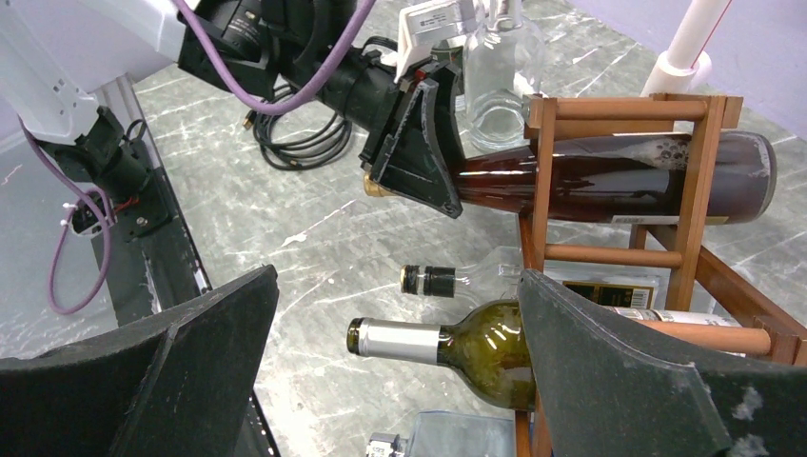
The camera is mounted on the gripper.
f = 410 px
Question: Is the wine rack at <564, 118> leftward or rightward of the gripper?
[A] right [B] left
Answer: [A] right

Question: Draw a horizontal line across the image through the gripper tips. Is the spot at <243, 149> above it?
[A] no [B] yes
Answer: [B] yes

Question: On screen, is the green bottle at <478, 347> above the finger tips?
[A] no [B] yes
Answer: [A] no

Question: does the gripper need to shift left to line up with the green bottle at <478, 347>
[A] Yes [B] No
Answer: [B] No

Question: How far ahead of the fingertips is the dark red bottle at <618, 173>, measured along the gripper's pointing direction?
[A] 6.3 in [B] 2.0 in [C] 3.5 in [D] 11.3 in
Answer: [A] 6.3 in

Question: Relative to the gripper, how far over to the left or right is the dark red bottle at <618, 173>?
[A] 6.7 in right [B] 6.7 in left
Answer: [A] 6.7 in right

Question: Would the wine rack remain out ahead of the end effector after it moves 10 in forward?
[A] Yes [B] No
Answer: [B] No

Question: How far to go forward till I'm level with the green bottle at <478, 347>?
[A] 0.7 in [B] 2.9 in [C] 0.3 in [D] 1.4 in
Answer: [D] 1.4 in

